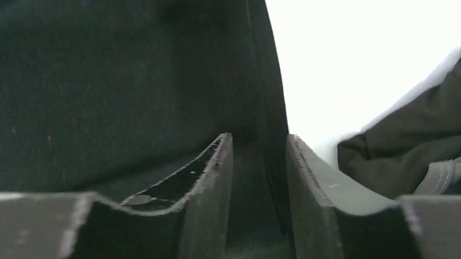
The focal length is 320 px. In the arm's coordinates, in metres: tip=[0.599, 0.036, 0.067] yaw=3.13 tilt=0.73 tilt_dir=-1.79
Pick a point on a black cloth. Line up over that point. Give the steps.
Black cloth: at (456, 118)
Where the gripper would land: (247, 121)
Gap right in the image ≈ 0.120 m
Gap up in the image ≈ 0.001 m
Image right, in the arm's axes = (cos(yaw), sin(yaw)) = (cos(3.13), sin(3.13)) = (-1.000, 0.012)
Image up, in the arm's axes = (-sin(yaw), cos(yaw)) = (-0.012, -1.000)
Move = gap right × image right + gap up × image up = 0.120 × (-1.000, 0.012) + 0.001 × (-0.012, -1.000) = (-0.120, 0.000) m
New position = tip + move = (0.599, 0.036) + (-0.120, 0.000) = (0.479, 0.036) m
Length of the move = √((-0.120)² + 0.000²) = 0.120 m
Lined up before moving (within 0.02 m)? 0.120 ≥ 0.02, so no
